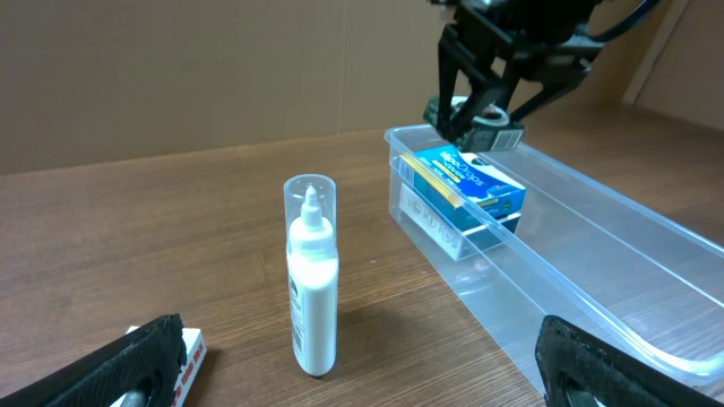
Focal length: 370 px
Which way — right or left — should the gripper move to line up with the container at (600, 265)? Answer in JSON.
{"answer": "right"}

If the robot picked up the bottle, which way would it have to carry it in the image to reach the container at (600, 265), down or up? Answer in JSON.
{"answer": "down"}

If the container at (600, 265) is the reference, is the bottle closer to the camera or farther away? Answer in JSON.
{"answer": "closer"}

